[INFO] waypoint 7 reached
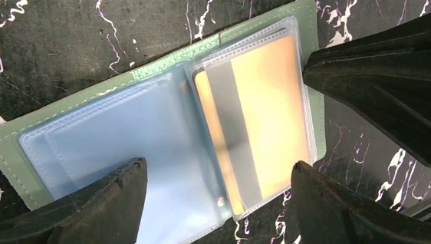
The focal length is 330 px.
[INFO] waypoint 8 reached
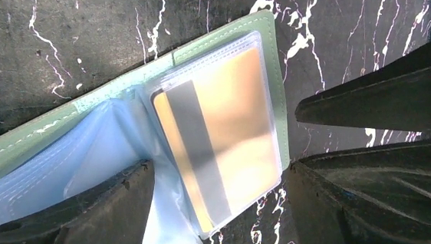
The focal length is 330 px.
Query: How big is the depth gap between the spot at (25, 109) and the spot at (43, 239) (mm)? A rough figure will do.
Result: approximately 50 mm
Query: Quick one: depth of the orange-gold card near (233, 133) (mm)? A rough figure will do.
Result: approximately 163 mm
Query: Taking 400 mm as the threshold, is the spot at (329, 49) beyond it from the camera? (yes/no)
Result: no
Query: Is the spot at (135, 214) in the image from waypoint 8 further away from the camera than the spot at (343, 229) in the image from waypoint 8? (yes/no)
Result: yes
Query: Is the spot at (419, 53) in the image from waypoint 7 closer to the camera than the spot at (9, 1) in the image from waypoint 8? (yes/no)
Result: no
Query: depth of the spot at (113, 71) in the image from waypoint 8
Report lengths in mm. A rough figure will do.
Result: approximately 128 mm
